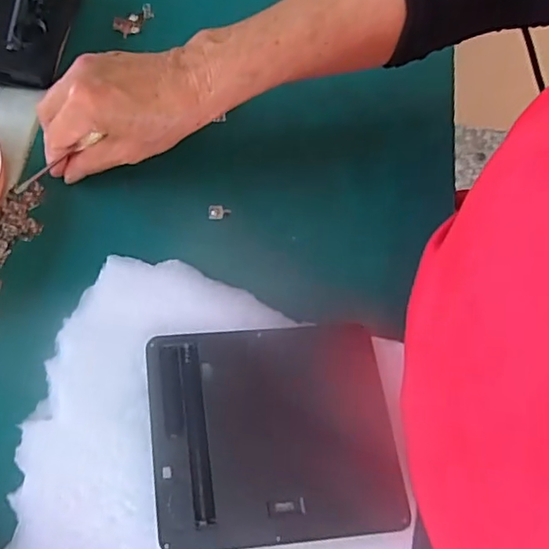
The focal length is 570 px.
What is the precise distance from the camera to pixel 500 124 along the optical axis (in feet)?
4.352

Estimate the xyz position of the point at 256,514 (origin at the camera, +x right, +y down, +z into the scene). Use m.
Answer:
(-0.012, 0.124, 0.310)

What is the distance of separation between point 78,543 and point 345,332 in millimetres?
191

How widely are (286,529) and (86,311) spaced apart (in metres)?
0.165

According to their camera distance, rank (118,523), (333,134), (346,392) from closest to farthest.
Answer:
(118,523)
(346,392)
(333,134)

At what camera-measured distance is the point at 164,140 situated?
343 millimetres

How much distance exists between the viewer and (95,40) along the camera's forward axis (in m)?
0.454

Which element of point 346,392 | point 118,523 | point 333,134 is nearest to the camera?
point 118,523

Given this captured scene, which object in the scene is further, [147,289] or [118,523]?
[147,289]

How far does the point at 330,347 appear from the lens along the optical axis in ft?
1.164

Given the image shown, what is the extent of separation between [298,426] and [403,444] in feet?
0.200

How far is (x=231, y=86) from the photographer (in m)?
0.336

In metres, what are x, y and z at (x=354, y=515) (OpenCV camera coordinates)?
(0.039, 0.127, 0.324)

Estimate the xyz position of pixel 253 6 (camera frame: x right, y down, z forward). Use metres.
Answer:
(-0.020, -0.236, 0.494)

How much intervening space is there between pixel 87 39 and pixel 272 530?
0.390 meters

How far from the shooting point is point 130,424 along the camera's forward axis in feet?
1.073

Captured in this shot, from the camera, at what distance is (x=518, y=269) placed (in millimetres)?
268

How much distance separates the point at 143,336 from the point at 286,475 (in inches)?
4.45

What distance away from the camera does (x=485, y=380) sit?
0.281 meters

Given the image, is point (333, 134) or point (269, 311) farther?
point (333, 134)

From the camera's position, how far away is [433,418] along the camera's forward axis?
32.0cm

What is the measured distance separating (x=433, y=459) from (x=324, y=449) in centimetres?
5.6
